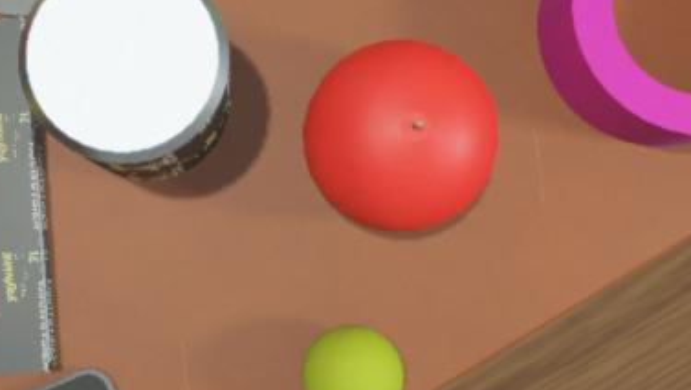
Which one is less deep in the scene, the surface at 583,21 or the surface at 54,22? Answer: the surface at 54,22
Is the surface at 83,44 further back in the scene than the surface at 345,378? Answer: no
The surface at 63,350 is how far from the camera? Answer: 17.7 in
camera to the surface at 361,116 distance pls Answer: 15.7 in
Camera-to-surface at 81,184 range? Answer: 17.9 in
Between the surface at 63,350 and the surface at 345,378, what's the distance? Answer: 5.1 in
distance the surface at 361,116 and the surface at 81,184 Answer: 5.4 in
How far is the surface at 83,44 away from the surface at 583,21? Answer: 8.0 in
